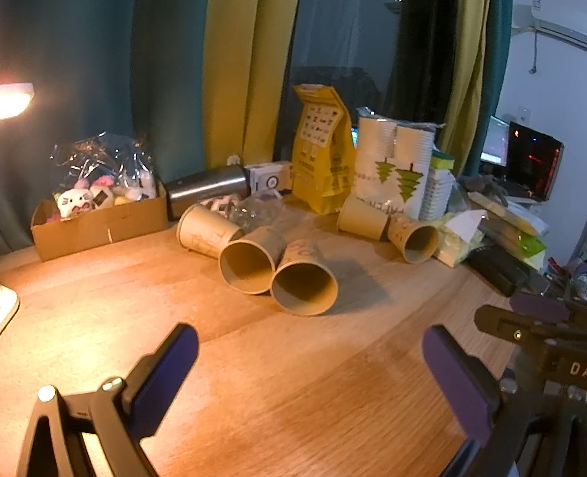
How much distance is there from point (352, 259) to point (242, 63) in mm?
407

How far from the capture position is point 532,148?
4.246 ft

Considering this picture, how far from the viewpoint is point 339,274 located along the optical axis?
38.9 cm

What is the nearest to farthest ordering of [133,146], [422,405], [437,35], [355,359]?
[422,405] → [355,359] → [133,146] → [437,35]

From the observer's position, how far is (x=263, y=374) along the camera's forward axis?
0.24 metres

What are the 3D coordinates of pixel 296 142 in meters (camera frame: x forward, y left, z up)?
(0.606, -0.005, 0.222)

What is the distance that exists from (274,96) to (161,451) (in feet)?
1.97

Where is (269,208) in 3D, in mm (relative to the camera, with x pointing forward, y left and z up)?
(458, 40, 51)

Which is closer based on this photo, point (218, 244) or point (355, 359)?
point (355, 359)

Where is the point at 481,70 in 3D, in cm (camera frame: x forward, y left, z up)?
(84.8, -83.6, 78.5)

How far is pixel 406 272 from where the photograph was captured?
0.41 m

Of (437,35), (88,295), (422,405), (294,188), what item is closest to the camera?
(422,405)

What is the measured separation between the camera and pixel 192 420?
182mm

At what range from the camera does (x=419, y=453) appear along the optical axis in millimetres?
161

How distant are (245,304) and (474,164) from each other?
1.21m

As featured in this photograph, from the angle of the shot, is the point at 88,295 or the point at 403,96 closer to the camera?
the point at 88,295

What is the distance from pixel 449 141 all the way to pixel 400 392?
1.18 metres

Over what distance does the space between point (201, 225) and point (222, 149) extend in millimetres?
233

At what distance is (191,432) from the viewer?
0.17 metres

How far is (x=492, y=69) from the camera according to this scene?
81.1 cm

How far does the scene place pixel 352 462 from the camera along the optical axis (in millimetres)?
160

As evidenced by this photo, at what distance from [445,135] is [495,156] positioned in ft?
2.24

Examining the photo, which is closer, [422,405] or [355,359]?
[422,405]
